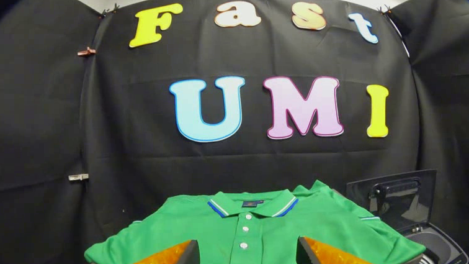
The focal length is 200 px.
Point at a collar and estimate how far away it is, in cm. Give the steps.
Position in the image: (224, 202)
Edge pixels: (210, 205), (296, 202)
Size in the image = sqrt((296 - 210)^2 + (205 - 202)^2) = 86 px
Real size ≈ 15.3 cm
Distance from the camera = focal length * real size / size in the image = 200 * 15.3 / 86 = 35.6 cm
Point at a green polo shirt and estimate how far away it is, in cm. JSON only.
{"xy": [246, 227], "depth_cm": 26.5}
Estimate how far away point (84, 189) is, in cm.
77.0
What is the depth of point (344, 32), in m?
0.794
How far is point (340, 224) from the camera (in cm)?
23.3
